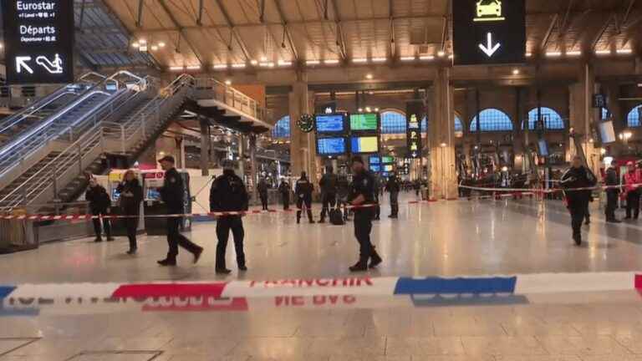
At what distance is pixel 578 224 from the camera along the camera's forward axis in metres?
9.66

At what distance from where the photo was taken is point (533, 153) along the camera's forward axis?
34.3 m

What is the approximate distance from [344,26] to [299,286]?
95.7 feet

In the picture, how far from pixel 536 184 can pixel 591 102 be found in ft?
35.0

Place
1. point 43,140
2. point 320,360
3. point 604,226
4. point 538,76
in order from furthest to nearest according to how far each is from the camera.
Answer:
point 538,76
point 43,140
point 604,226
point 320,360

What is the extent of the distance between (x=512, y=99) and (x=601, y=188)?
158ft

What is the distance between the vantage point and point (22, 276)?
8.20m

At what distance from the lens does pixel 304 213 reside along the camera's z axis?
2141cm

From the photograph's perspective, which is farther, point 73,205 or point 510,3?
point 73,205

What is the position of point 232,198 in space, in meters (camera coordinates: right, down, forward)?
(-1.17, 0.24, 7.70)

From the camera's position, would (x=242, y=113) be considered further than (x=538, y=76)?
No

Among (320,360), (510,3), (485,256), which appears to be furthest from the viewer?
(510,3)

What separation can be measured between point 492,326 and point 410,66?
32.6 m

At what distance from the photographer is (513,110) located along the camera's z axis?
58125mm

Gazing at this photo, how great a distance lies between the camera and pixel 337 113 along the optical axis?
21.6 m

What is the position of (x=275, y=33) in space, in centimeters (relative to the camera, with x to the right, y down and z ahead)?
(-255, -825, 3250)

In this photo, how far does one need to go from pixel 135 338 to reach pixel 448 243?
6.92 meters

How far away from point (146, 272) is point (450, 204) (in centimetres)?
1927

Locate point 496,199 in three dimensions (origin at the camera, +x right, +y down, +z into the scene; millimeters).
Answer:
(8206, 881, 27219)

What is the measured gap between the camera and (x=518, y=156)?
49.5m

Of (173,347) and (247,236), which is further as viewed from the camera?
(247,236)

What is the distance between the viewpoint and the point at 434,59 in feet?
116

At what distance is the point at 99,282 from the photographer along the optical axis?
24.1 feet
